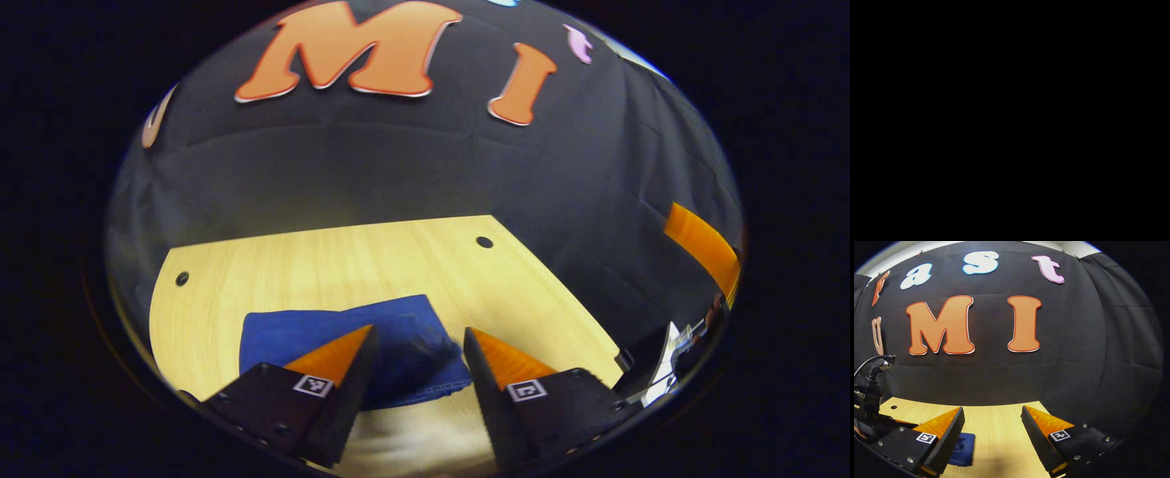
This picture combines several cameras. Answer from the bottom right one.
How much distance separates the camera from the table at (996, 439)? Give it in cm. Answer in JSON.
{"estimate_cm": 37.4}
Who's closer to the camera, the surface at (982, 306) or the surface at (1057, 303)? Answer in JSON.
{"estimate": "surface at (982, 306)"}
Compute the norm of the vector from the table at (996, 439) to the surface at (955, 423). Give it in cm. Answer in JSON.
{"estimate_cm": 41.2}
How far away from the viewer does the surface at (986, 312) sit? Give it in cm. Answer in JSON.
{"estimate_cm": 46.6}
